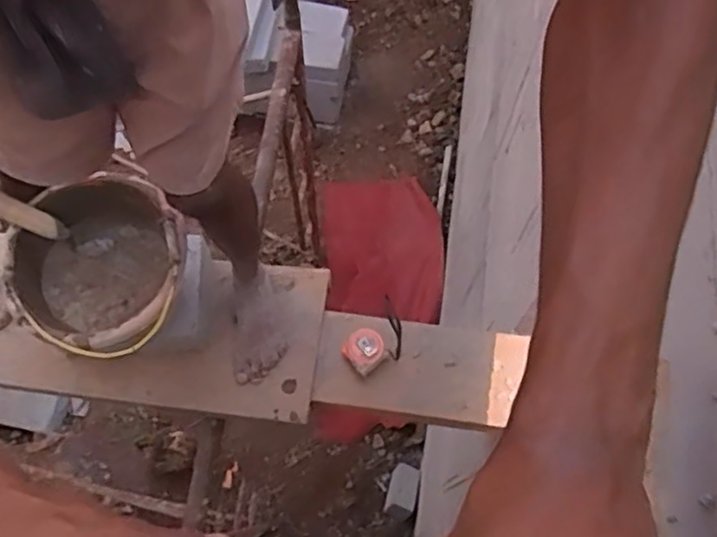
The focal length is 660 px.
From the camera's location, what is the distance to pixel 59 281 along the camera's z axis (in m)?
1.083

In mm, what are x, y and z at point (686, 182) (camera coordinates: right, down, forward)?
(142, -37, 288)

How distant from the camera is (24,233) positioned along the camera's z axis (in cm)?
105.7

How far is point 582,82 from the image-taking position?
302 millimetres

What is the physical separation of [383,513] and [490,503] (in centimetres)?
265.6

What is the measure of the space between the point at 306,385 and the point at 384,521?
67.99 inches

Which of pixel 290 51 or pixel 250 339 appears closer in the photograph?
pixel 250 339

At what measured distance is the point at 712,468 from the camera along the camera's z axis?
0.510 meters

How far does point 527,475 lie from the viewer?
0.259 m

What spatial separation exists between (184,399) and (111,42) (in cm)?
74.9

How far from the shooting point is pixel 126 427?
2.610 metres

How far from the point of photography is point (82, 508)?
1.223ft

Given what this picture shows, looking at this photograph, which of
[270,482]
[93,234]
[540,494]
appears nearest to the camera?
[540,494]

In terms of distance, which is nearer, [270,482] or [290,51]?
[290,51]

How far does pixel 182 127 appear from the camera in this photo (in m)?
0.751

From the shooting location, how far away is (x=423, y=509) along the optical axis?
273.8 cm

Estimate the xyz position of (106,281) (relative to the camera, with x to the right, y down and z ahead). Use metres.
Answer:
(-0.412, 0.021, 1.090)

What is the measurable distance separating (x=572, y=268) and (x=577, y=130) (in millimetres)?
65

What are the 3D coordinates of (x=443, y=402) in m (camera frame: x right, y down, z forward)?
(0.157, 0.247, 1.226)

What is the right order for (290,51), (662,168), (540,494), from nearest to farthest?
(540,494)
(662,168)
(290,51)

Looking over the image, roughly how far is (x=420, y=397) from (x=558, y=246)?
96.8cm

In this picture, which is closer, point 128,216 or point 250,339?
point 128,216

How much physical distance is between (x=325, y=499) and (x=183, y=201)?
2.183 m
